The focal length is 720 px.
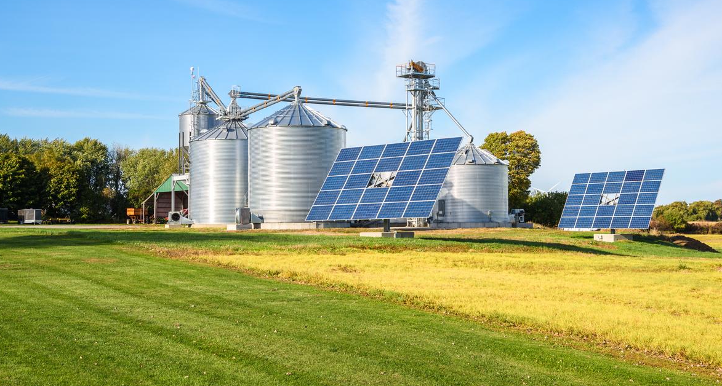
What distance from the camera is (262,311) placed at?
62.6ft

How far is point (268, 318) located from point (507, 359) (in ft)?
20.7

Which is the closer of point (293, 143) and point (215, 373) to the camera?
point (215, 373)

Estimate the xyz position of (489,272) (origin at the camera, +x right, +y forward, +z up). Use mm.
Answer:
(5544, 31112, -3452)

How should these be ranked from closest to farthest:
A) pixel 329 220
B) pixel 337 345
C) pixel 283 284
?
pixel 337 345, pixel 283 284, pixel 329 220

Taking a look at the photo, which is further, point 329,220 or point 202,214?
point 202,214

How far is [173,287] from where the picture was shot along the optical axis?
22972 millimetres

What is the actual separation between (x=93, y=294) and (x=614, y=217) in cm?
4846

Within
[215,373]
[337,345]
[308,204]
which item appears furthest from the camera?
[308,204]

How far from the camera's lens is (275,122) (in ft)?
233

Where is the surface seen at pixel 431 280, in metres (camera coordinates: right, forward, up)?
(2.65, 26.90, -3.28)

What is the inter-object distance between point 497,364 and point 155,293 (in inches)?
455

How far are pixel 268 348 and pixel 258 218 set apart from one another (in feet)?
185

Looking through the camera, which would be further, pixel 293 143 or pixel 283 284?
pixel 293 143

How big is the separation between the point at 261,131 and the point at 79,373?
2363 inches

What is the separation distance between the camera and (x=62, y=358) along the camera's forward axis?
1330 centimetres

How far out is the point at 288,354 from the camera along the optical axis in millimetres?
14123

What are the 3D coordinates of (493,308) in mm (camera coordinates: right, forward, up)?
(3761, 20331, -3282)

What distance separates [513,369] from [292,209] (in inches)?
2227

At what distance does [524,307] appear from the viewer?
20.6 m

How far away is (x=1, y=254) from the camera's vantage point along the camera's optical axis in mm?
33121

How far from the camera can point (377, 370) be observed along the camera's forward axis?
13.1 metres

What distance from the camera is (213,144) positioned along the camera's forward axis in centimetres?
7857
